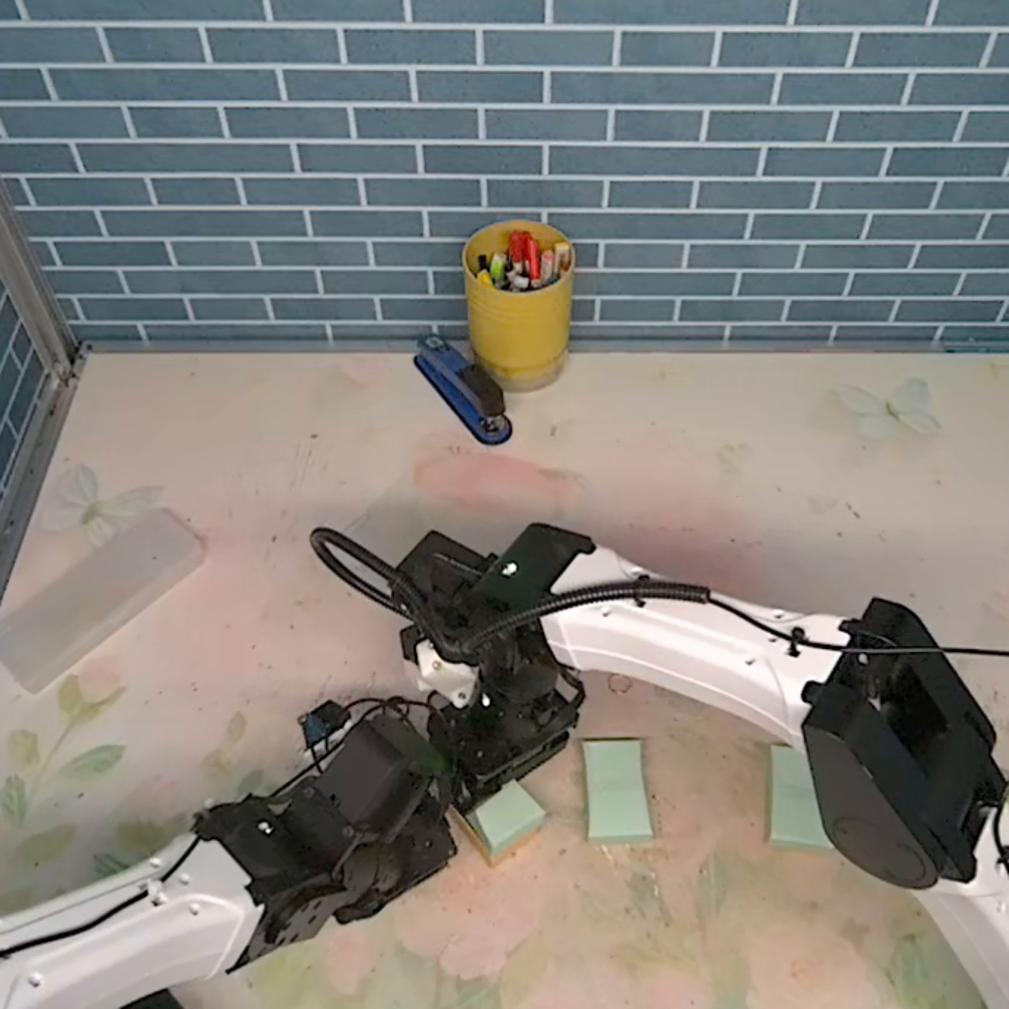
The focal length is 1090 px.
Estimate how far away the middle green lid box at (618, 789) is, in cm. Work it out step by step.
Actual size ≈ 8.6 cm
Opposite edges: (618, 735), (618, 843)
Size in pixels = 843 − 735 = 108 px
Distance from the camera = focal length × actual size ÷ size in pixels = 1090 × 8.6 ÷ 108 = 86.8 cm
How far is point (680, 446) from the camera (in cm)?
115.5
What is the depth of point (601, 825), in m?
0.865
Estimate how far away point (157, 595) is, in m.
1.026
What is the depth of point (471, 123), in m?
1.056
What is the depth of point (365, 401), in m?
1.192
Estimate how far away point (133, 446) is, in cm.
114.7
